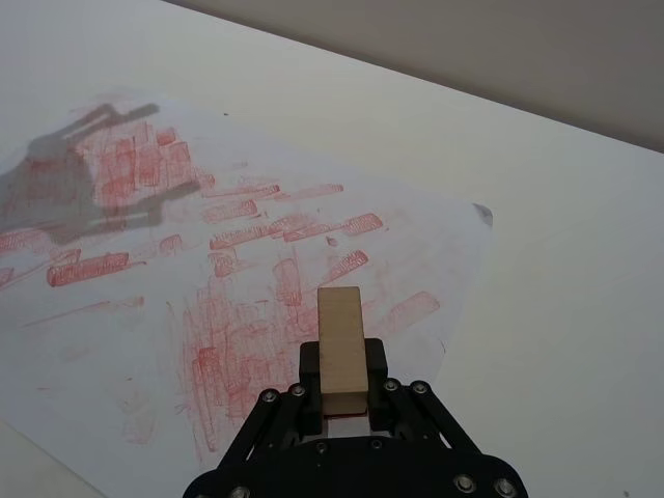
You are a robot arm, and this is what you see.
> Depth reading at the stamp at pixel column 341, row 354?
The distance between the lens and the stamp at pixel column 341, row 354 is 15.7 cm.
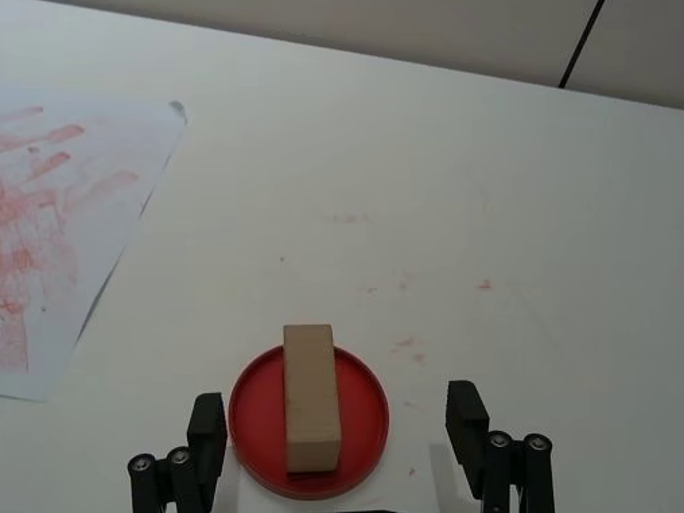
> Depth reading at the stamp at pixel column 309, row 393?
The distance between the lens and the stamp at pixel column 309, row 393 is 18.3 cm.
